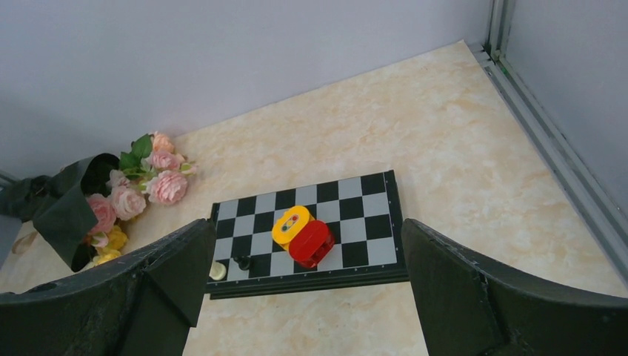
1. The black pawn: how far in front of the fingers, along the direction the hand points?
13.3 cm
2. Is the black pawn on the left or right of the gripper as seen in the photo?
left
